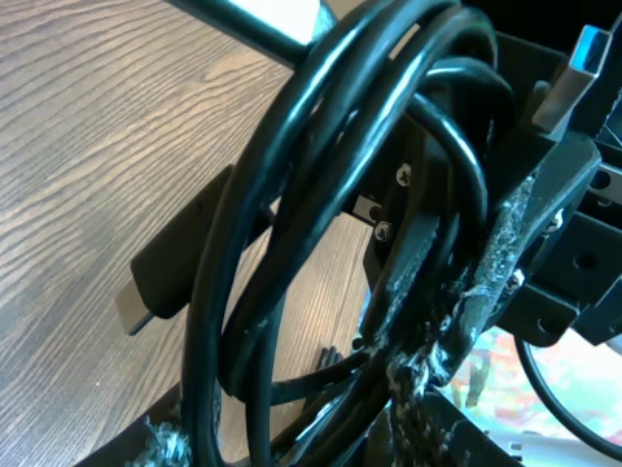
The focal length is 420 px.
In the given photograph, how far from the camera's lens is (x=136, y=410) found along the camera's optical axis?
1.132 ft

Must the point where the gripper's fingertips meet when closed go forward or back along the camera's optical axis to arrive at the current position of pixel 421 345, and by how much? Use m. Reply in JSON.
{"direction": "back", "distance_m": 0.017}

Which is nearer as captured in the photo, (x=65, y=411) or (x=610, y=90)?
(x=610, y=90)

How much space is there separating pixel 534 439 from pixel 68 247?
41.9 cm

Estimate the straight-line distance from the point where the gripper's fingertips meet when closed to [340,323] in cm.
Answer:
54.5

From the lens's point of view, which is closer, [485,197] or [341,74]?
[341,74]

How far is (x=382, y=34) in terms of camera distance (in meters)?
0.06

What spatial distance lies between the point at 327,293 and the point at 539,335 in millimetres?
486

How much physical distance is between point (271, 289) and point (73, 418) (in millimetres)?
317

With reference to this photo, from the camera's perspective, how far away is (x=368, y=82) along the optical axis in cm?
6.2

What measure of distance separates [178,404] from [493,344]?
3.734 ft

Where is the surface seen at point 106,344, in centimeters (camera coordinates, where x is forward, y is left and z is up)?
(34.2, 16.6, -9.0)

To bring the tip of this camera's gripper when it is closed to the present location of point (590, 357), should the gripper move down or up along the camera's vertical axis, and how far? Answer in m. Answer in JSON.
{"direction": "down", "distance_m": 0.259}

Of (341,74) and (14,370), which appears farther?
(14,370)

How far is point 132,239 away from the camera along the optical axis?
39.0 cm

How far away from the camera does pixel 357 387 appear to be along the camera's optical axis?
8.7 centimetres

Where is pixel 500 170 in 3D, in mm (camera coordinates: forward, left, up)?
(85, -38, 13)

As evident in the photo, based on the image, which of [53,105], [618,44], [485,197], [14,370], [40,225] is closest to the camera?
[485,197]

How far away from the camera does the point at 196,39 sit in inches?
21.87

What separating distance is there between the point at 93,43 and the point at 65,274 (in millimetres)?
241

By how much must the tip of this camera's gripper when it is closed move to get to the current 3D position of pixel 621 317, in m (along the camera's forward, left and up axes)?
(0.113, -0.156, -0.008)

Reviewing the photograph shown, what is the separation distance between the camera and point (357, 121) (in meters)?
0.06

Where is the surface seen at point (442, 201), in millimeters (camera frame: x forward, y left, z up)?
(87, -27, 7)

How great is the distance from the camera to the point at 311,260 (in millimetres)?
617

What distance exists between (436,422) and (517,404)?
1.30 metres

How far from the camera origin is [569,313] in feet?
0.46

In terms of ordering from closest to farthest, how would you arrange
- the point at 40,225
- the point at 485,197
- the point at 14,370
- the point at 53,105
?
the point at 485,197, the point at 14,370, the point at 40,225, the point at 53,105
